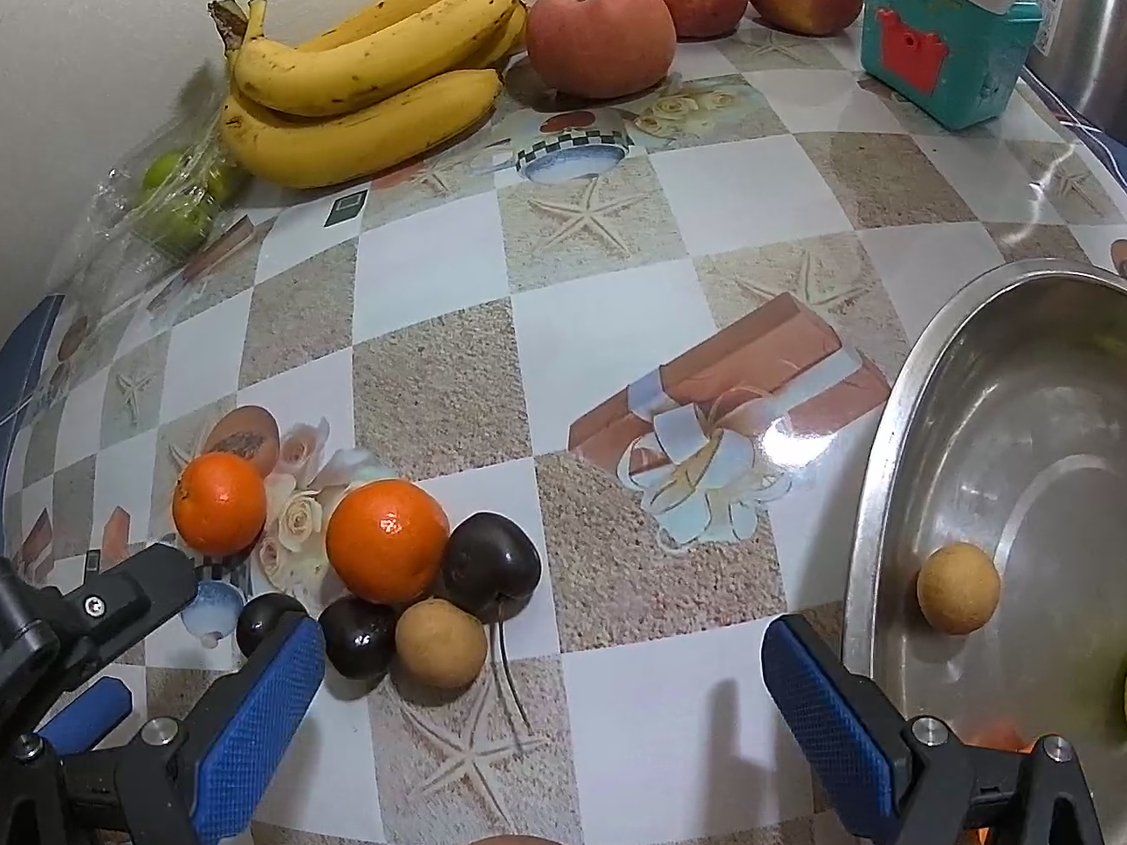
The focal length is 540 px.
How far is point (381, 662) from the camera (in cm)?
14.7
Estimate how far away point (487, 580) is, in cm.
14.1
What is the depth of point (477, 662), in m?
0.140
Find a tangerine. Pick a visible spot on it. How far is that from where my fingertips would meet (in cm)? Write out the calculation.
Where the fingertips would meet: at (543, 613), depth ≈ 12.9 cm
Tangerine: at (384, 542), depth ≈ 14.0 cm
Forward = object depth - fingertip depth = 14.0 - 12.9 = 1.1 cm
Right of the fingertips ≈ -4.3 cm
Down from the fingertips ≈ -1.6 cm
Straight-line distance = √(forward² + right² + down²) = √(1.1² + (-4.3)² + (-1.6)²) = 4.7 cm
